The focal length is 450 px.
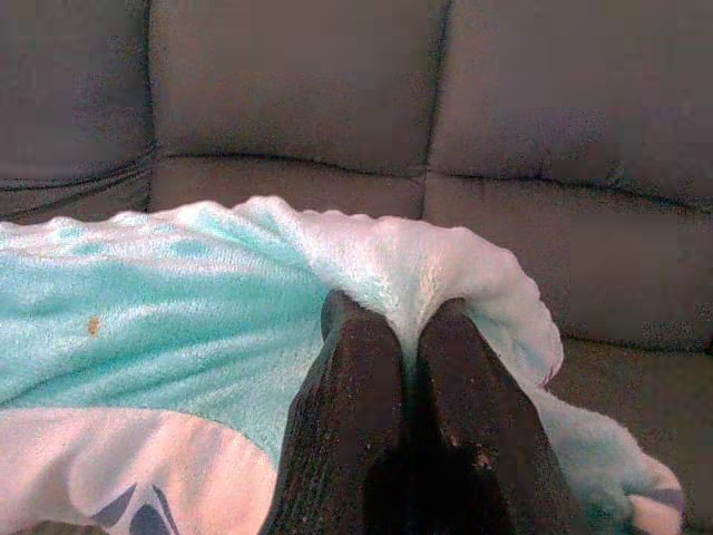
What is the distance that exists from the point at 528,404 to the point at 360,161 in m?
0.760

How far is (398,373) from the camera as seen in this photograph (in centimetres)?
6.7

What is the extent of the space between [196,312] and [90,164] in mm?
875

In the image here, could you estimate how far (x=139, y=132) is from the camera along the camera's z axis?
0.844m

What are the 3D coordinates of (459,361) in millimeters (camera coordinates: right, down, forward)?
(16, 15, 70)

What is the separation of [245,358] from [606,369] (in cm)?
73.1

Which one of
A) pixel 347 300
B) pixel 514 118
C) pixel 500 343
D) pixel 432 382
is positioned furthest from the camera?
pixel 514 118

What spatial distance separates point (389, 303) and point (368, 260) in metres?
0.011

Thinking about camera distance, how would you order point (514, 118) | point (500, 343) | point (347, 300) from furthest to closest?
1. point (514, 118)
2. point (500, 343)
3. point (347, 300)

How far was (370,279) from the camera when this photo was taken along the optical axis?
86 mm

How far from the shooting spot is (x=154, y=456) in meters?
0.104

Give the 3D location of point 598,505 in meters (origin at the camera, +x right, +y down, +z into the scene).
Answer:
(0.041, 0.041, 0.076)

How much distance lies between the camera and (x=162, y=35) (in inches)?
30.00

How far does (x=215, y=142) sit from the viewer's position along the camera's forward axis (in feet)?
2.692

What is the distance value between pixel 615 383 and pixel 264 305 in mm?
711

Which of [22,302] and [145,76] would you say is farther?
[145,76]

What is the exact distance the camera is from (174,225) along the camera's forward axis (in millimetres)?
128

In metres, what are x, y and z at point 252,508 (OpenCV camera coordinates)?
(-0.022, 0.051, 0.092)

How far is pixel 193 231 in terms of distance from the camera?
0.125 m

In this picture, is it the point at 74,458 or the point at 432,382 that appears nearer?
the point at 432,382

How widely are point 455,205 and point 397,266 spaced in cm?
71.9

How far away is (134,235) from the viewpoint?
0.126 m
